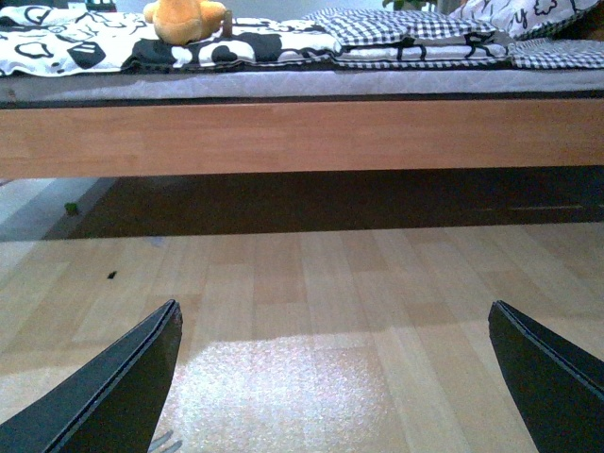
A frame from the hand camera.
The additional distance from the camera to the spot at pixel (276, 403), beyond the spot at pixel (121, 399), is 23.6 inches.
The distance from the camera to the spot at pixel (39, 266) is 40.0 inches.
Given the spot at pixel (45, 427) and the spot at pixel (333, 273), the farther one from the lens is the spot at pixel (333, 273).
